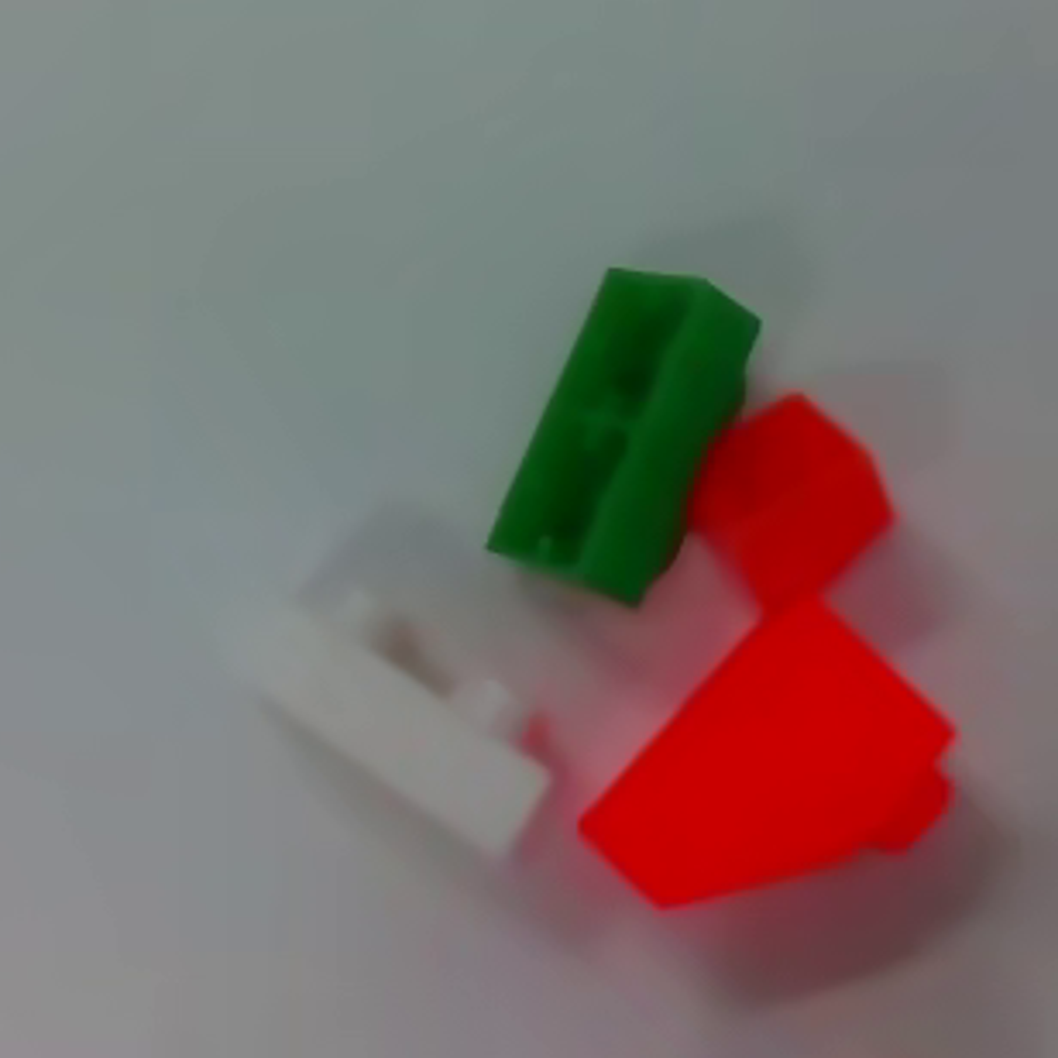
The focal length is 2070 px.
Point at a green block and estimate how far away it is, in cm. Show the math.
Position in the image: (620, 427)
Opposite edges: (564, 579), (700, 279)
Size in pixels = √((700 - 564)² + (579 - 279)²) = 329 px
True size ≈ 3.2 cm
Distance = focal length × true size / size in pixels = 2070 × 3.2 / 329 = 20.1 cm
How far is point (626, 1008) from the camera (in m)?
0.205
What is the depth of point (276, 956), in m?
0.206
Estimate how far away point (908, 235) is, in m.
0.220
